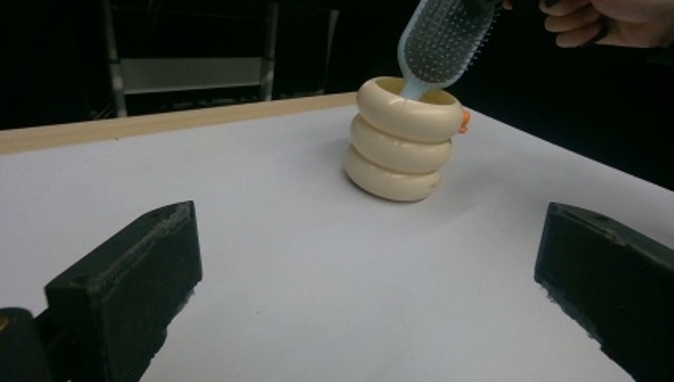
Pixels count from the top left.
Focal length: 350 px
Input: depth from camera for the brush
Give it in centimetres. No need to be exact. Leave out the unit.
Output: 32
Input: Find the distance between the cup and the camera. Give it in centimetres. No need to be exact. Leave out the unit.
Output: 31
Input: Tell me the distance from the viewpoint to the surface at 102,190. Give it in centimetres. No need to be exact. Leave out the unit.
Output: 28
